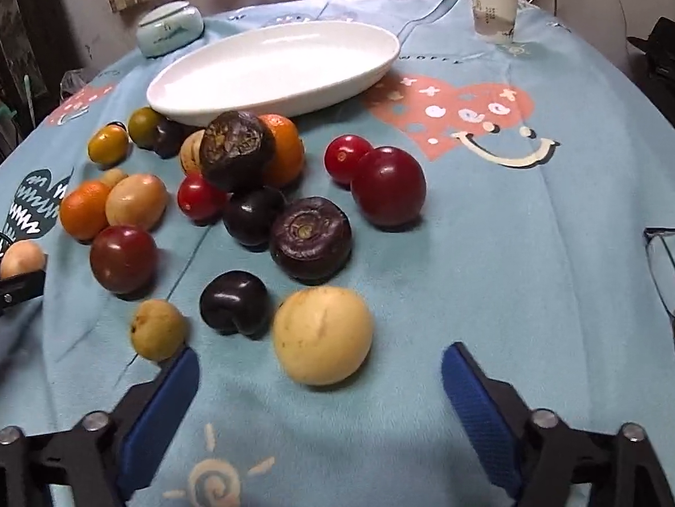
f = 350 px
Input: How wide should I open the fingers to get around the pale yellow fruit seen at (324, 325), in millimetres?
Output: 37 mm
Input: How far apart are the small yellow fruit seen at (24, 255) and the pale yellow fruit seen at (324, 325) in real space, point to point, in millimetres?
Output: 236 mm
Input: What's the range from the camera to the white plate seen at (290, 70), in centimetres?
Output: 33.7 cm
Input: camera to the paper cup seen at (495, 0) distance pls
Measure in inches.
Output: 12.1 in
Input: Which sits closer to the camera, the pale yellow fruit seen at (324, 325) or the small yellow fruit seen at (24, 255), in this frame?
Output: the pale yellow fruit
